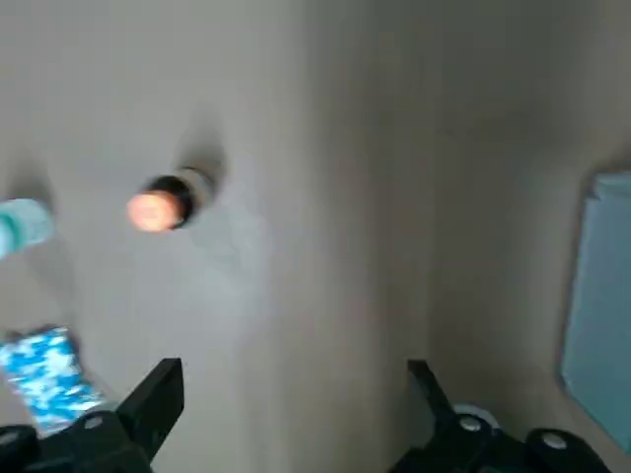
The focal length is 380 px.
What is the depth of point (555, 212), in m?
0.38
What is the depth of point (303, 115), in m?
0.35
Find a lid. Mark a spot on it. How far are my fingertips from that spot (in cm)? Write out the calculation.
Where the fingertips would meet: pixel (296, 366), depth: about 15.6 cm
Lid: pixel (154, 211), depth: about 28.1 cm
Ahead = object depth - fingertip depth = 28.1 - 15.6 = 12.5 cm
Right of the fingertips: about -11.2 cm
Down from the fingertips: about -7.3 cm
Total distance = sqrt(ahead^2 + right^2 + down^2) = sqrt(12.5^2 + (-11.2)^2 + (-7.3)^2) = 18.3 cm
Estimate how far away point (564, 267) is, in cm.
40.1
